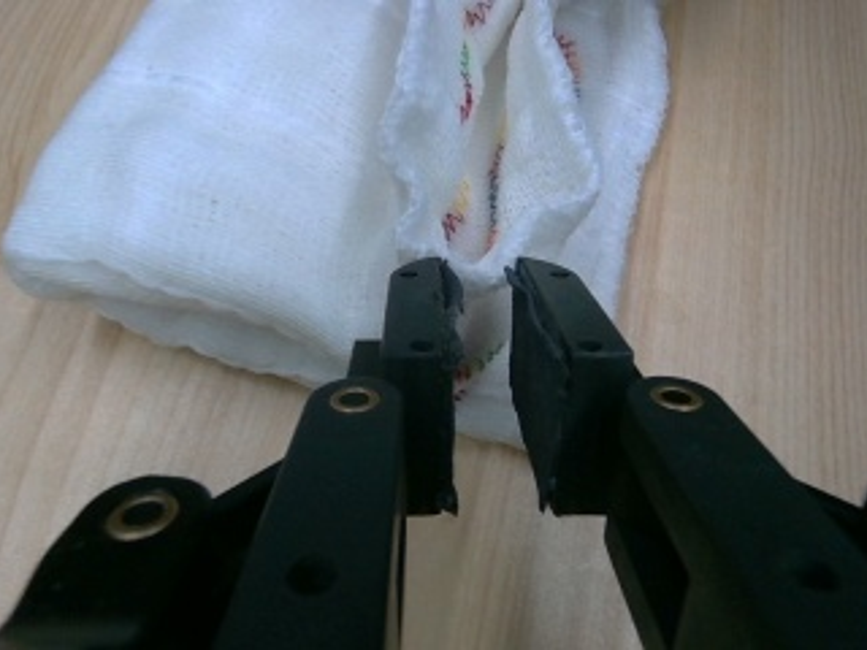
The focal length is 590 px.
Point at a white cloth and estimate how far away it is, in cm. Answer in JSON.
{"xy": [231, 204], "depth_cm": 12.2}
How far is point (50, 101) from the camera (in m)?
0.170
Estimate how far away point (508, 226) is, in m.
0.113
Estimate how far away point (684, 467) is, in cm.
6.3
